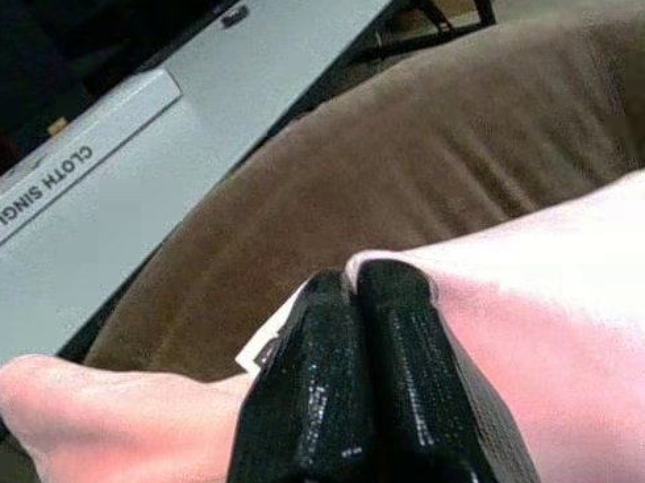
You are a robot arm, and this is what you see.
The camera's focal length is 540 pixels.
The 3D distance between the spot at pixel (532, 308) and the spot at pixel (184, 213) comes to 49.7 centimetres.
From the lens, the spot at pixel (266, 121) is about 66.2 centimetres away.
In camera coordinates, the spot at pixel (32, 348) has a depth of 49.1 centimetres.
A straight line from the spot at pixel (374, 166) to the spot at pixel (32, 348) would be 35.8 centimetres long.
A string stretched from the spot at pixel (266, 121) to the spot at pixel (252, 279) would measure 27.4 centimetres.
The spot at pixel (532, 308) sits 10.6 centimetres from the camera.
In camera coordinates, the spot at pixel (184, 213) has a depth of 56.5 centimetres.
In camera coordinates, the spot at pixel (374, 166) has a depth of 49.1 centimetres.
